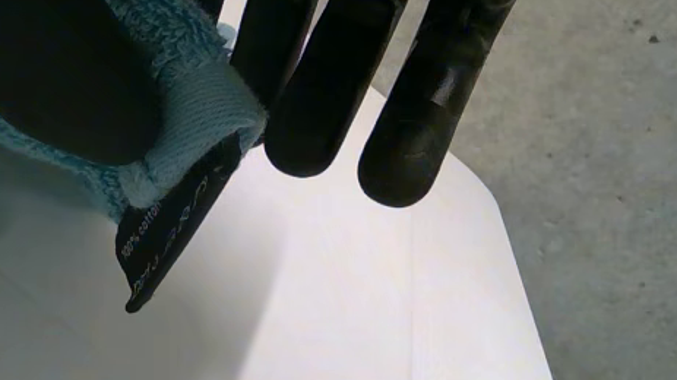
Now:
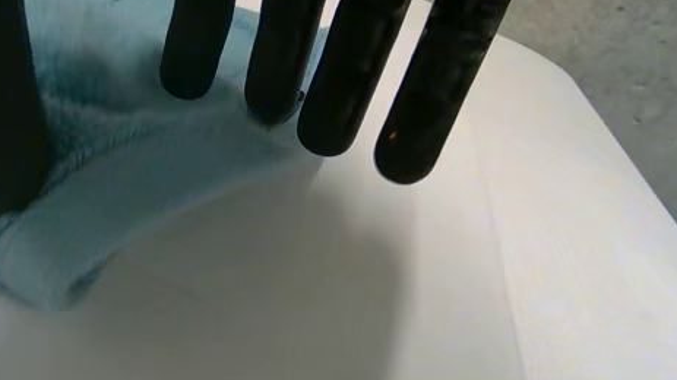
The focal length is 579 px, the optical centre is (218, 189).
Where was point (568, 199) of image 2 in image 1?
[472, 342]
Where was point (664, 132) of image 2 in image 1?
[561, 266]
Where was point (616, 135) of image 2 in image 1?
[523, 259]
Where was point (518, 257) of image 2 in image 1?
out of view
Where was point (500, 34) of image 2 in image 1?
[449, 150]
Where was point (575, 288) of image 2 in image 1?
out of view
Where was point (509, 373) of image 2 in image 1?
out of view
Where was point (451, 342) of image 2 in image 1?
out of view
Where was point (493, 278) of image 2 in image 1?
out of view
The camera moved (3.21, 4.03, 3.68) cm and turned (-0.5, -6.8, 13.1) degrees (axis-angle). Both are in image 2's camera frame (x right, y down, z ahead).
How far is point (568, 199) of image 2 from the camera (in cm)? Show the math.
In image 1: (472, 342)
Lens distortion: small
With the camera's turn undone = (472, 342) rotated by (0.5, 6.8, -13.1) degrees = (588, 273)
Disparity in y = 273 - 199 = 74 px
Pixels from centre = 273 - 189 = 84 px
Depth = (focal length · move down - pixels from centre · move ahead) / disparity = (579 · 4.03 - 84 · 3.68) / 74 = (2333.37 - 309.12) / 74 = 2024.25 / 74 = 27.4 cm
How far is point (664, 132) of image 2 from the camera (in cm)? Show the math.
In image 1: (561, 266)
Lens distortion: small
With the camera's turn undone = (561, 266) rotated by (0.5, 6.8, -13.1) degrees = (670, 173)
Disparity in y = 173 - 132 = 41 px
Pixels from centre = 173 - 189 = -16 px
Depth = (focal length · move down - pixels from centre · move ahead) / disparity = (579 · 4.03 - (-16) · 3.68) / 41 = (2333.37 - (-58.88)) / 41 = 2392.25 / 41 = 58.3 cm
